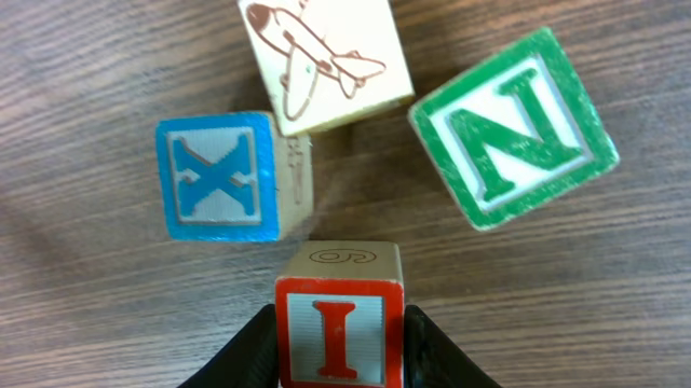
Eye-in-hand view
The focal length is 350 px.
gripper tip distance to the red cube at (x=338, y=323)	0.6 inches
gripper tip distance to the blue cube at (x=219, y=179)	1.9 inches
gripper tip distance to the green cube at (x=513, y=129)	2.5 inches
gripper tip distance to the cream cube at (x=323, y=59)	2.6 inches
